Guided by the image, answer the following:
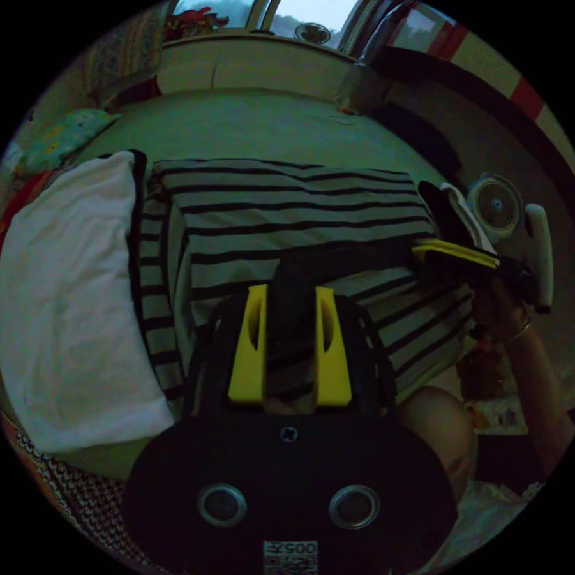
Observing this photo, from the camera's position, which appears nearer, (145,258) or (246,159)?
(145,258)

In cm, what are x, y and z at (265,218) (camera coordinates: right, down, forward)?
(-4.3, -13.1, 32.9)

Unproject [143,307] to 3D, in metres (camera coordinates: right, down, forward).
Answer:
(-0.221, 0.027, 0.223)

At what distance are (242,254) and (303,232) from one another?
12.7cm

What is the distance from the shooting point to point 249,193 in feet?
1.11

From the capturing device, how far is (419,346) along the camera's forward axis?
29.7 cm

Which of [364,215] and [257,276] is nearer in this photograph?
[257,276]

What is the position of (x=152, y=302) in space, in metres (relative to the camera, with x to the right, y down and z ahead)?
(-0.210, 0.019, 0.233)

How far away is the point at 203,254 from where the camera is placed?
0.26 metres

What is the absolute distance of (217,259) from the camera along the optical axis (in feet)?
0.89

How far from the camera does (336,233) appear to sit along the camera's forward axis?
35.9 cm

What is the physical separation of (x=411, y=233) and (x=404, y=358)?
327 mm

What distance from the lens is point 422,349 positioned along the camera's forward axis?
295 millimetres

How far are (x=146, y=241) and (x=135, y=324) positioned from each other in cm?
14.7

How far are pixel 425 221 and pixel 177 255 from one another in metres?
0.66

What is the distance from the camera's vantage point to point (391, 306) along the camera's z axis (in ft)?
1.04

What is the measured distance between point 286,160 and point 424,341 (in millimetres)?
574

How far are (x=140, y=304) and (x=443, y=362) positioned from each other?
0.60 meters

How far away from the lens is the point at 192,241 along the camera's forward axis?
0.26 m

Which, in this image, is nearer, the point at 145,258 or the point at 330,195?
the point at 145,258

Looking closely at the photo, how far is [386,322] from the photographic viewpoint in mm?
304
